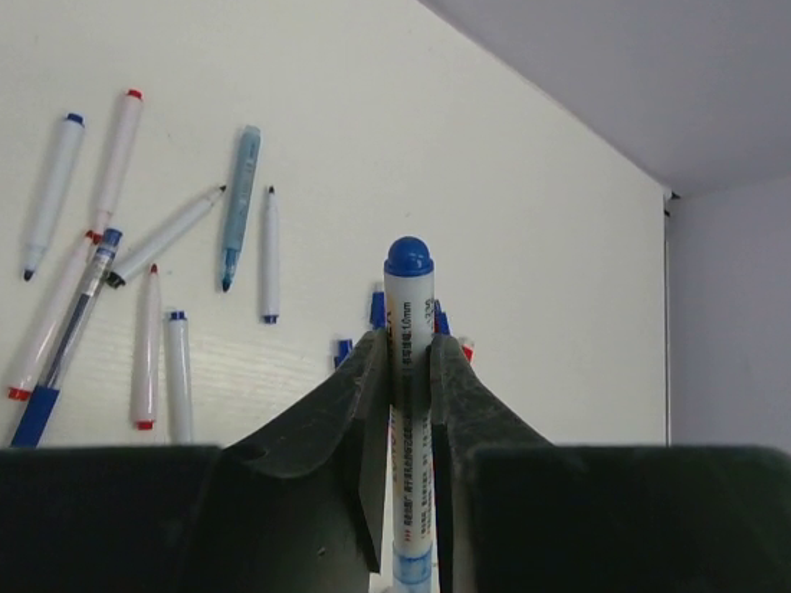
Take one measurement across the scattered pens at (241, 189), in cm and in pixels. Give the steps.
Physical size ~ 10.7 cm
Endpoints: (223, 291), (253, 125)
Apparent size = sqrt((253 - 223)**2 + (291 - 125)**2) = 169 px
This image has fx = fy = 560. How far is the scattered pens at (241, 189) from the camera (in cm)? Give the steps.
Depth = focal length * physical size / apparent size = 560 * 10.7 / 169 = 35.5 cm
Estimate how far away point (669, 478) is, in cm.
3.3
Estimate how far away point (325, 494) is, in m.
0.063
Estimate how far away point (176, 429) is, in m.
0.306
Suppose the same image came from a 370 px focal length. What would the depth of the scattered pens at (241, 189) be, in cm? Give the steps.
Depth = focal length * physical size / apparent size = 370 * 10.7 / 169 = 23.4 cm
